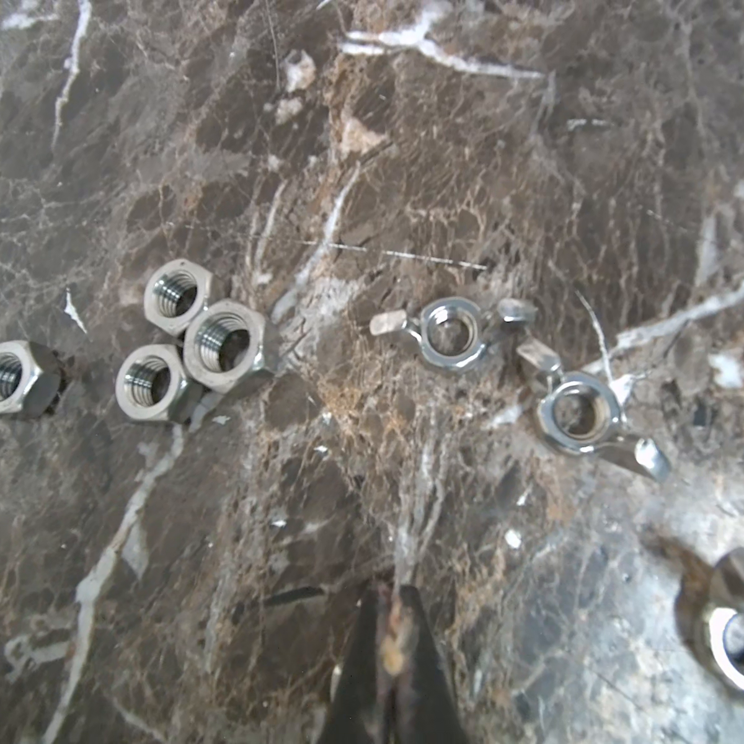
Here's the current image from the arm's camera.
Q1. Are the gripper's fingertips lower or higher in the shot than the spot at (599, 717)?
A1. higher

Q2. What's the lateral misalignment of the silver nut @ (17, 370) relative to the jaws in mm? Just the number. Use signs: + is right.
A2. -120

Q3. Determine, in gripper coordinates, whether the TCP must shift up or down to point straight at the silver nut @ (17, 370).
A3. up

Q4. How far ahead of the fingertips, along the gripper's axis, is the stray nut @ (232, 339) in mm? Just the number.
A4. 57

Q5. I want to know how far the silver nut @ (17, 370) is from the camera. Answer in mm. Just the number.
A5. 134

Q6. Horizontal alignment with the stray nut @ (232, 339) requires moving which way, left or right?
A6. left

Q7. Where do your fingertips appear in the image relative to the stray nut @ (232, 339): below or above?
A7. below

